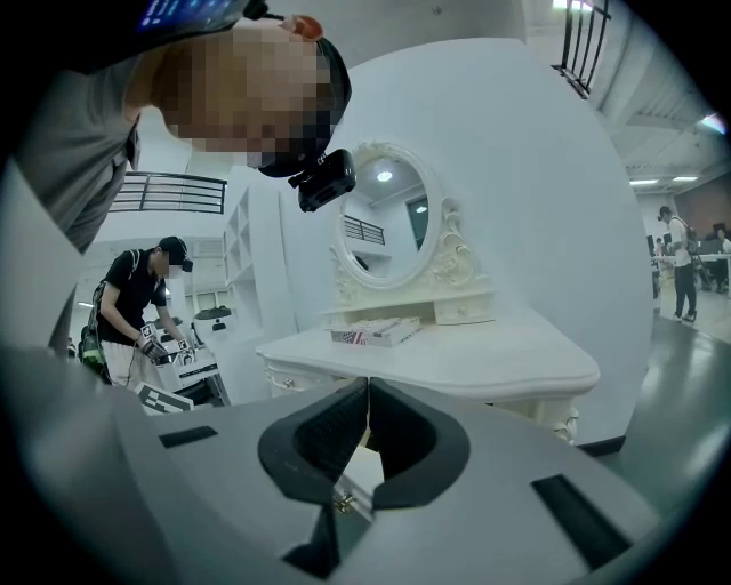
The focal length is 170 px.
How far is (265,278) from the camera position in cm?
107.6

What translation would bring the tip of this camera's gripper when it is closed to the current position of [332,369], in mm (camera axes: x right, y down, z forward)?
(-71, 113, 251)

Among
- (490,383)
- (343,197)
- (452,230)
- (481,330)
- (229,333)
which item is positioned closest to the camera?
(490,383)

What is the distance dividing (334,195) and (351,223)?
66.8 cm

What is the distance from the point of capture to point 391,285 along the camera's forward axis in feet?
2.282

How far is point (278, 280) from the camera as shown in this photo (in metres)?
1.141

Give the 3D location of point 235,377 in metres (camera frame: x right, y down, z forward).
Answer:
(-0.795, 0.501, 0.826)

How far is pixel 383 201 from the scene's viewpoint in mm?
721

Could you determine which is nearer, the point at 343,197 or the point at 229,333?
the point at 343,197

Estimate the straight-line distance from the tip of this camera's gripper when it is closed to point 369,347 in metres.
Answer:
0.329

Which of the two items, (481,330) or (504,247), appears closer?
(481,330)

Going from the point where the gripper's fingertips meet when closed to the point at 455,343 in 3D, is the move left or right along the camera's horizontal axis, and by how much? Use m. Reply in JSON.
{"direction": "right", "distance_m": 0.191}

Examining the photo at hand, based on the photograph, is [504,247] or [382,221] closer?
[504,247]

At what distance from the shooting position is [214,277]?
293.2 centimetres

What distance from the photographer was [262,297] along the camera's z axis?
104.1 centimetres

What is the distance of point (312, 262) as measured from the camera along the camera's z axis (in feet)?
3.365

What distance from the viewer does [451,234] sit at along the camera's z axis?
54.0 cm

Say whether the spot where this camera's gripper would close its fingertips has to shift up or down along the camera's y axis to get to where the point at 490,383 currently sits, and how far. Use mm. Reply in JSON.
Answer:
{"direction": "down", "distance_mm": 58}

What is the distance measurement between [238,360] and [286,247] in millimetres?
839

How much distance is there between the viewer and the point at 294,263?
1.144 meters

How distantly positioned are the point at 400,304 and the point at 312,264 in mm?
682

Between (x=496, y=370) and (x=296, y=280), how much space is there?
118.5 centimetres

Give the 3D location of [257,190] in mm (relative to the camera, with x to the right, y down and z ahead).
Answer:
(-852, -800, 1076)

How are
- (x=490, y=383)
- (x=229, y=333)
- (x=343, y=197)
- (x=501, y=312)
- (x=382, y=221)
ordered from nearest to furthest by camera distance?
(x=490, y=383)
(x=501, y=312)
(x=382, y=221)
(x=343, y=197)
(x=229, y=333)

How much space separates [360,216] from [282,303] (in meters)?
0.796

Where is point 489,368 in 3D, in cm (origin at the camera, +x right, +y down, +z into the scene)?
(17.2, 10.6, 20.5)

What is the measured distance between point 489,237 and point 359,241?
1.826 feet
